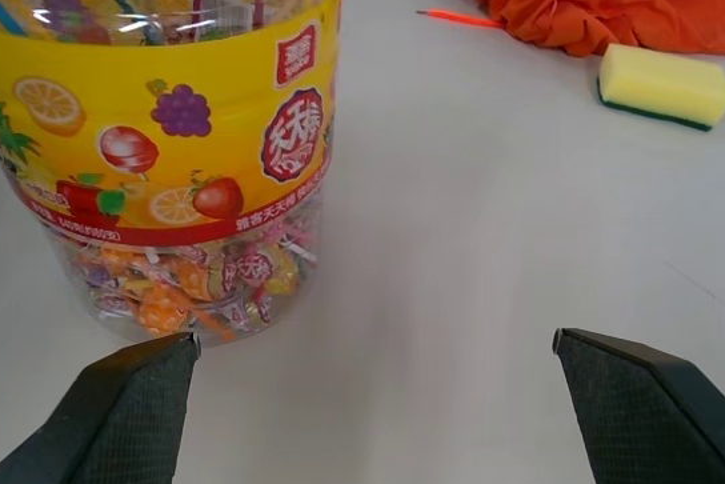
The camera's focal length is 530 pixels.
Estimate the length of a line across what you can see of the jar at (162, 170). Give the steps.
True span ≈ 12.1 cm
Opposite edges: (3, 170), (327, 170)
Apparent span = 327 - 3 = 324 px
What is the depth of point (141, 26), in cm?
14.0
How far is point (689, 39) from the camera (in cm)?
54.2
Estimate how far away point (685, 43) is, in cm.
54.3
